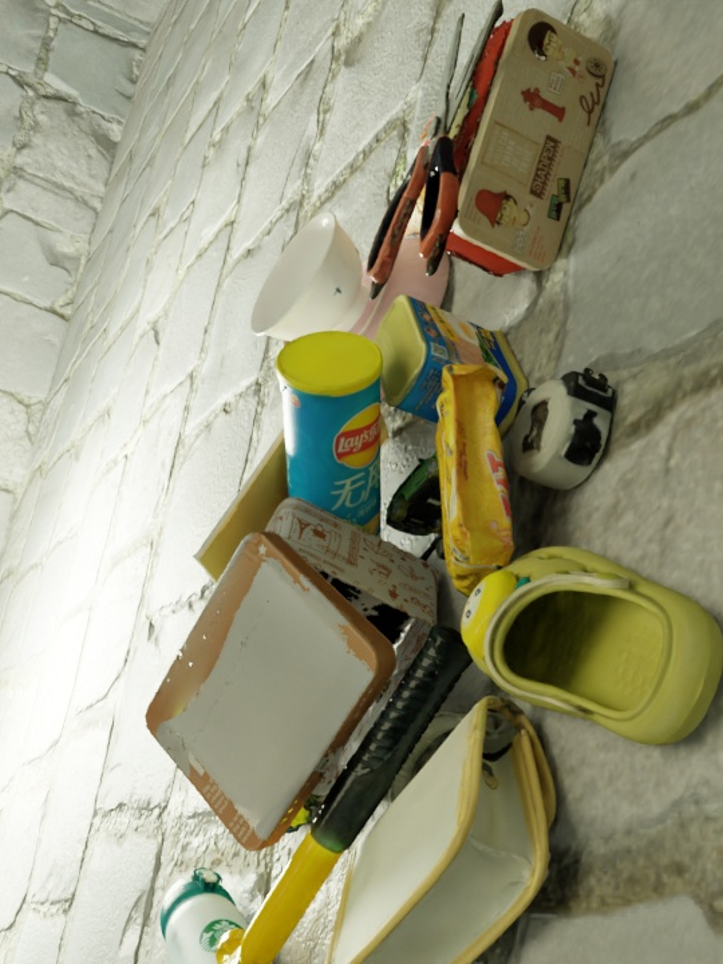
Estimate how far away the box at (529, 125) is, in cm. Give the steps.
Opposite edges: (558, 20), (483, 270)
Real size ≈ 18.7 cm
Size in the image = sqrt((558 - 483)^2 + (270 - 20)^2) = 261 px
Focal length ≈ 1230 px
Distance from the camera = focal length * real size / size in the image = 1230 * 18.7 / 261 = 88.1 cm
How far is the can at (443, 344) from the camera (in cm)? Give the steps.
Opposite edges: (374, 338), (523, 396)
Real size ≈ 11.3 cm
Size in the image = sqrt((523 - 374)^2 + (396 - 338)^2) = 160 px
Distance from the camera = focal length * real size / size in the image = 1230 * 11.3 / 160 = 86.9 cm
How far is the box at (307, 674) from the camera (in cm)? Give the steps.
Opposite edges: (405, 551), (227, 829)
Real size ≈ 21.9 cm
Size in the image = sqrt((405 - 227)^2 + (829 - 551)^2) = 330 px
Distance from the camera = focal length * real size / size in the image = 1230 * 21.9 / 330 = 81.6 cm
